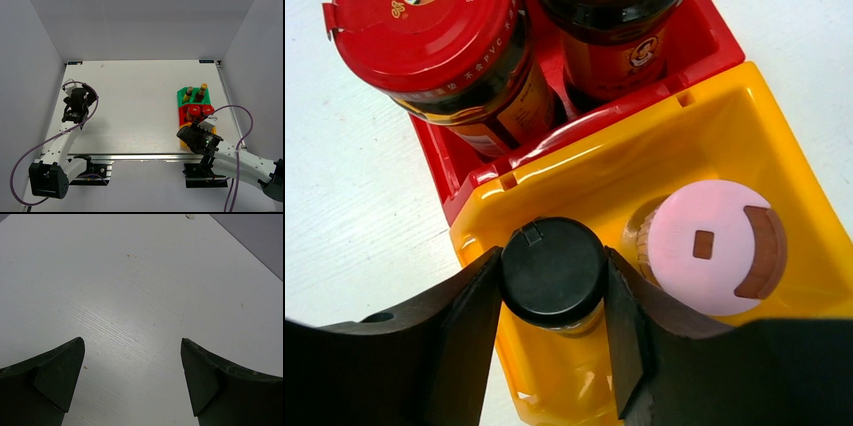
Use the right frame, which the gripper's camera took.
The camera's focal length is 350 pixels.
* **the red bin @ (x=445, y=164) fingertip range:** 0.103 meters
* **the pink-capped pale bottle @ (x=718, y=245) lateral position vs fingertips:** Right: 0.056 meters
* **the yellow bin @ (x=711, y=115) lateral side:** Right
